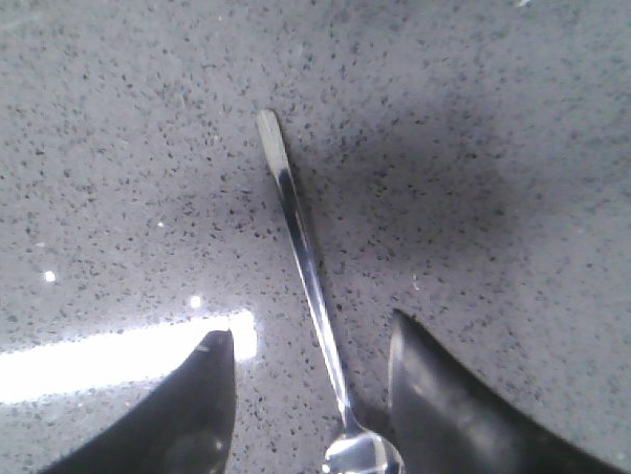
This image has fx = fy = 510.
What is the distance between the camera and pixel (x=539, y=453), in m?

about 0.068 m

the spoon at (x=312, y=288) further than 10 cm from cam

yes

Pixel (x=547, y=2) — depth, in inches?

about 8.9 in

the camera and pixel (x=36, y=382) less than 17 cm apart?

no

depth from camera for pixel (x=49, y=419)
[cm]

about 22.4 cm

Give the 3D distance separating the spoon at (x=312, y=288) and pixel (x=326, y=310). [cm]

about 1.2 cm

